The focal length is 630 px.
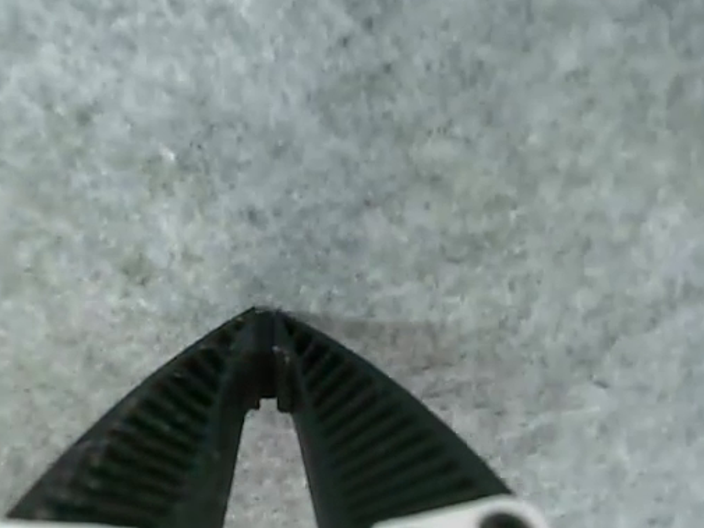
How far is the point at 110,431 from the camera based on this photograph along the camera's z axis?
0.093 metres

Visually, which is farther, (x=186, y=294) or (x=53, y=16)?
(x=186, y=294)

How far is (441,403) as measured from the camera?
0.132 metres

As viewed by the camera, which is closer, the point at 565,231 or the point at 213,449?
the point at 213,449

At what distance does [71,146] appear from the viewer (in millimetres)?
106

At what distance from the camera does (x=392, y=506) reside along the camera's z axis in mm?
85

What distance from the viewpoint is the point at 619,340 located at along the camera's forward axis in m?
0.128

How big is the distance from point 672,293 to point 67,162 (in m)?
0.114

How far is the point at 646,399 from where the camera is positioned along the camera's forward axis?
0.441 feet

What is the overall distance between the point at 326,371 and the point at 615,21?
0.075m

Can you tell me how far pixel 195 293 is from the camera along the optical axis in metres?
0.119

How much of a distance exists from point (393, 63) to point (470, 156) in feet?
0.069

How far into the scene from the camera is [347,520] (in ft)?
0.273

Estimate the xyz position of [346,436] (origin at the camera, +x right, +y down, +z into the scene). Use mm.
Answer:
(-1, 26, 97)

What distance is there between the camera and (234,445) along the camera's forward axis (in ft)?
0.352

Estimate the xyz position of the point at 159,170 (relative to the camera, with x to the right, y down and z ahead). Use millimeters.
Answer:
(-34, -16, 109)

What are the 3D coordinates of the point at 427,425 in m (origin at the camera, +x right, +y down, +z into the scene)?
(0.011, 0.025, 0.098)

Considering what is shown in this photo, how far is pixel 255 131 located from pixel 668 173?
73 millimetres

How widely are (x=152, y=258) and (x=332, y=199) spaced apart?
3.5 centimetres
